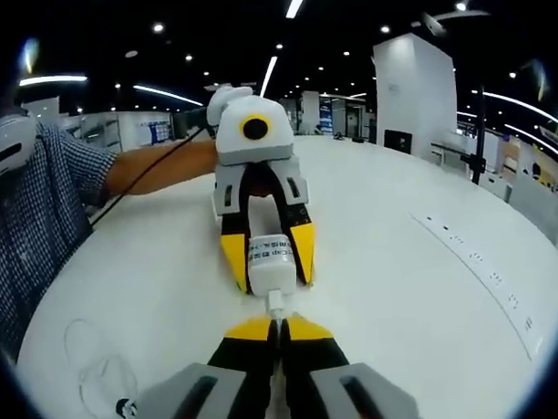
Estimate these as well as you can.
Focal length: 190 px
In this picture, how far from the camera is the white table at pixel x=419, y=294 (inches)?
I'd say 4.9 in.
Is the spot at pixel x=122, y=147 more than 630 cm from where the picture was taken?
No.
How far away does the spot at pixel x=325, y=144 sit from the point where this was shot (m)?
1.017 m, roughly.
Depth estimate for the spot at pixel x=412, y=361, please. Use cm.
Roughly 7.4 cm from the viewpoint.
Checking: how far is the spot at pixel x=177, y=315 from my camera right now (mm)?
It's about 121 mm away.
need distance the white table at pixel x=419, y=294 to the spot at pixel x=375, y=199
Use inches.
approx 8.4 in
